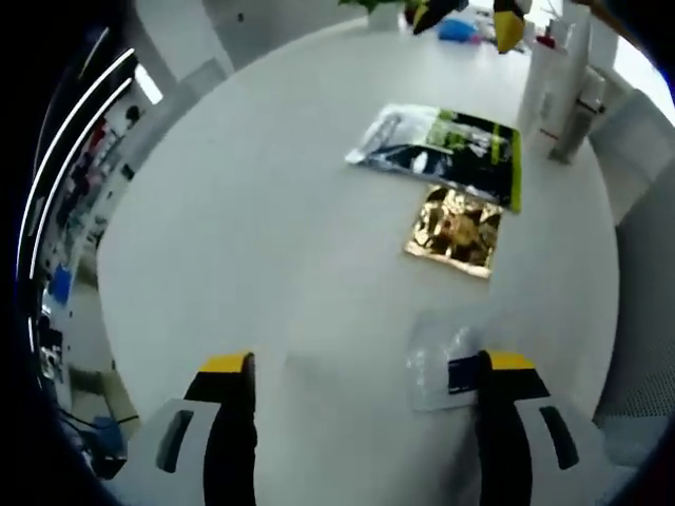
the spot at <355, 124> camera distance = 0.217m.
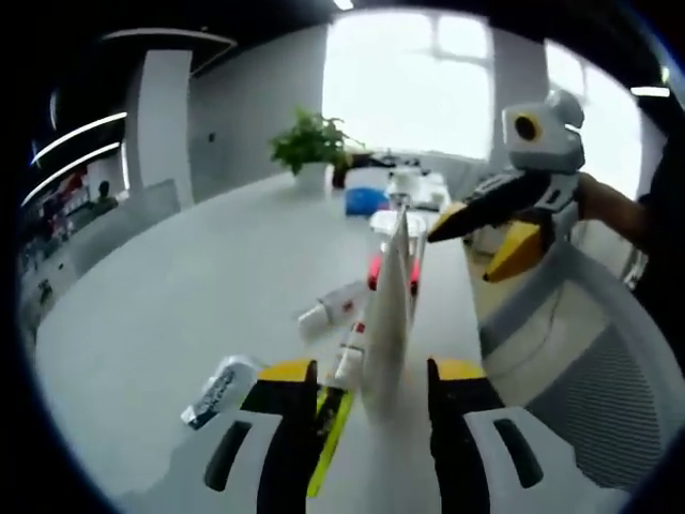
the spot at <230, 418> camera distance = 0.053m.
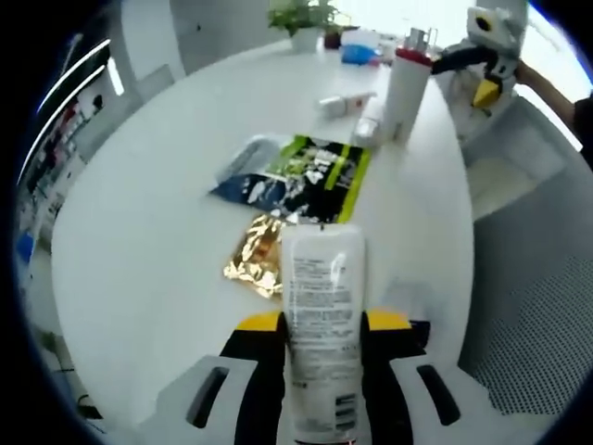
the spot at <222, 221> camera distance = 0.173m.
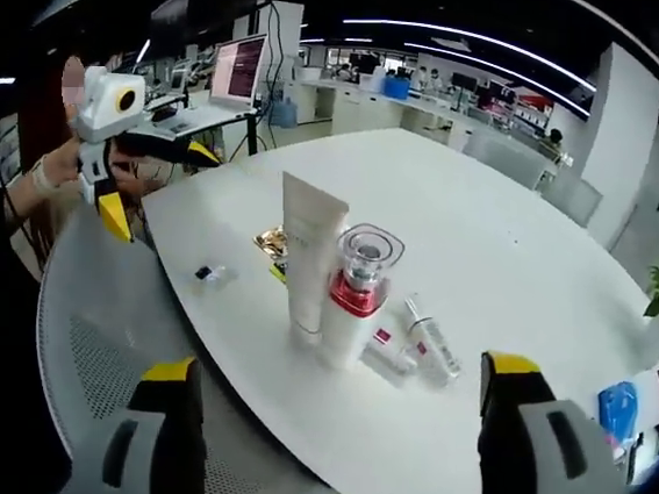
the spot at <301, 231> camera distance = 0.174m.
